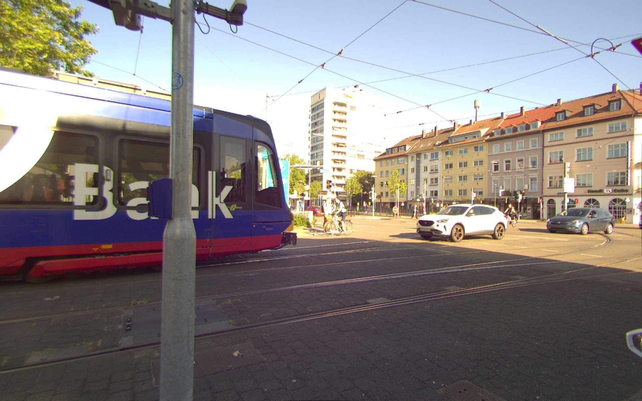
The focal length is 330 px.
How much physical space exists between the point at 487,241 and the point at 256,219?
9405 mm

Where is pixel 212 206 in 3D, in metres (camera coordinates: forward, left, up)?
(6.73, 2.26, -0.07)

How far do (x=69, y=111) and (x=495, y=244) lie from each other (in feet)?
40.0

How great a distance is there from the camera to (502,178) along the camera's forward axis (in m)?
60.7

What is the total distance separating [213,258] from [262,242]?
1282 mm

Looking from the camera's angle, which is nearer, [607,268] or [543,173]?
[607,268]

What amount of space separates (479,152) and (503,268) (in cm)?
6422

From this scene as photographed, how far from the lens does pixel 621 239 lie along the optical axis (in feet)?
46.0

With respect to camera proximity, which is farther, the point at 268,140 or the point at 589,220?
the point at 589,220

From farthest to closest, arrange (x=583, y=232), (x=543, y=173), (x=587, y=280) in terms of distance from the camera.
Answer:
(x=543, y=173), (x=583, y=232), (x=587, y=280)

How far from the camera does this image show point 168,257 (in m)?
6.33

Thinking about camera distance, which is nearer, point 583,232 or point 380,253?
point 380,253

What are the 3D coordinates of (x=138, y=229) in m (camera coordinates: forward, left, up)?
(6.00, 3.37, -0.47)

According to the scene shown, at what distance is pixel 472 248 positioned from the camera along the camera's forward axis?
410 inches

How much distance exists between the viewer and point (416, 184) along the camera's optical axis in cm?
7810

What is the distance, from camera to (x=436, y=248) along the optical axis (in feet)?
33.5

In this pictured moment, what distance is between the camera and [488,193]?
6282 centimetres

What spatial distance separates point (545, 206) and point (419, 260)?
58.3m

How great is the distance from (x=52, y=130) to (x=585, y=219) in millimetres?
23255

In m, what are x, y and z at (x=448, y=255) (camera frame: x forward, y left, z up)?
(8.73, -3.33, -1.35)

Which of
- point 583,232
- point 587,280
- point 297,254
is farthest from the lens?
point 583,232

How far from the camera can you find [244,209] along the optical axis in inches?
285

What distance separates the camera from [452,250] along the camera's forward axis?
9.91 metres
